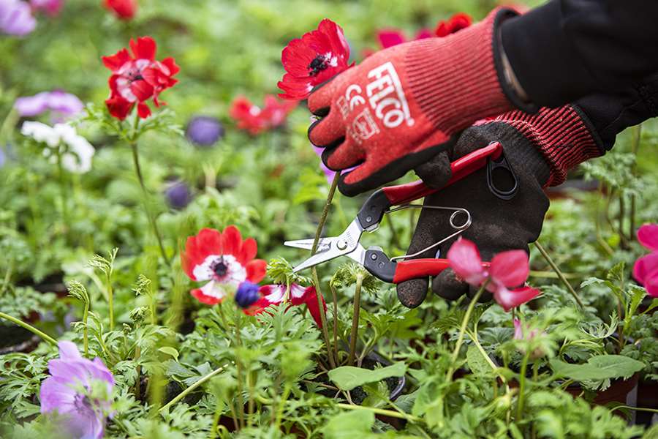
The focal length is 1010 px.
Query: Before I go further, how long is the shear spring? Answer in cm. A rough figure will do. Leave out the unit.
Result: 7
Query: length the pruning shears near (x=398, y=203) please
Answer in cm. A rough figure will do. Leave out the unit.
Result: 18
